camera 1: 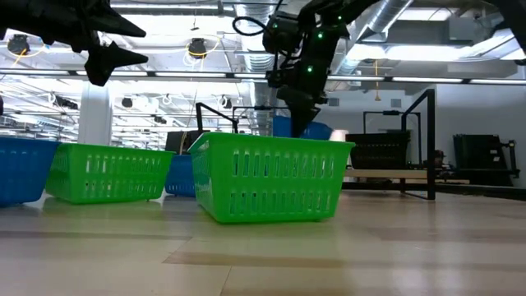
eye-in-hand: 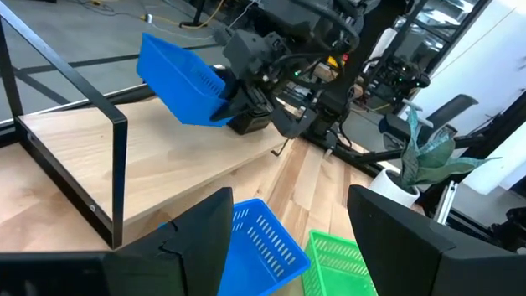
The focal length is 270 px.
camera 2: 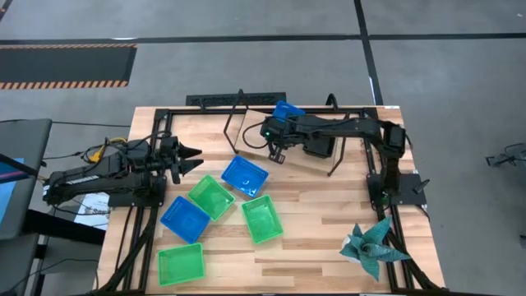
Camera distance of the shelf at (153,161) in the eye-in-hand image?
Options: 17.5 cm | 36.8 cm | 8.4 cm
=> 36.8 cm
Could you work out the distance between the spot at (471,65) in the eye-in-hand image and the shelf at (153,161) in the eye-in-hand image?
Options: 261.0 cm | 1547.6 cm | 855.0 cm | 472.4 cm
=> 472.4 cm
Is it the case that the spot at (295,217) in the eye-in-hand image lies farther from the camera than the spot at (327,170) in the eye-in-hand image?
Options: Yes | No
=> No
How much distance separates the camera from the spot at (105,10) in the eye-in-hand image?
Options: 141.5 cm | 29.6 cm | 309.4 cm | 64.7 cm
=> 309.4 cm
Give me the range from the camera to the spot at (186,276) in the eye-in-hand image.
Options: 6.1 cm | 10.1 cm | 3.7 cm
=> 6.1 cm
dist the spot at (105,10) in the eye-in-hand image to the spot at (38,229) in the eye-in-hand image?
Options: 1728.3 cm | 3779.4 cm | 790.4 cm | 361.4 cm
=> 361.4 cm
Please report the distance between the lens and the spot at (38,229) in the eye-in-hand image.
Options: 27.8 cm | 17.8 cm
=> 27.8 cm
